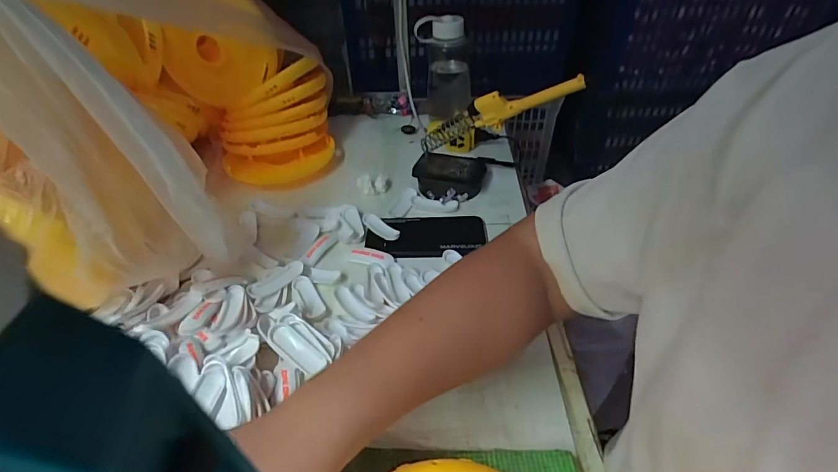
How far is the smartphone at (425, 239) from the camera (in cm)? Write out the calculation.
Edge pixels: (365, 238), (487, 236)
True size parallel to the image plane ≈ 16.4 cm
Size in pixels = √((487 − 365)² + (238 − 236)²) = 122 px
Focal length ≈ 420 px
Distance = focal length × true size / size in pixels = 420 × 16.4 / 122 = 56.5 cm
